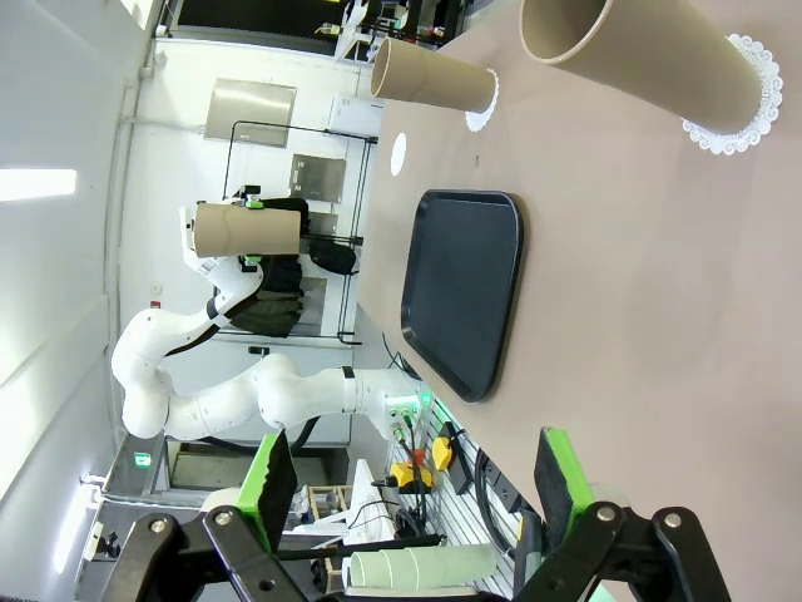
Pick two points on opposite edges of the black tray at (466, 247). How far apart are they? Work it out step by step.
Actual span ≈ 26.4 cm
Edge pixels: (445, 379), (474, 192)
Apparent span = √((474 - 445)² + (379 - 192)²) = 189 px
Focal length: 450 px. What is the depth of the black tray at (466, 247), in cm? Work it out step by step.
Distance from the camera = focal length × actual span / apparent span = 450 × 26.4 / 189 = 62.9 cm
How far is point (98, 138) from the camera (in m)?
2.83
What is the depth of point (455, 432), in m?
0.92
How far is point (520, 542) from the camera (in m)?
0.60
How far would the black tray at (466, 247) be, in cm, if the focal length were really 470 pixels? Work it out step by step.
Distance from the camera = focal length × actual span / apparent span = 470 × 26.4 / 189 = 65.7 cm
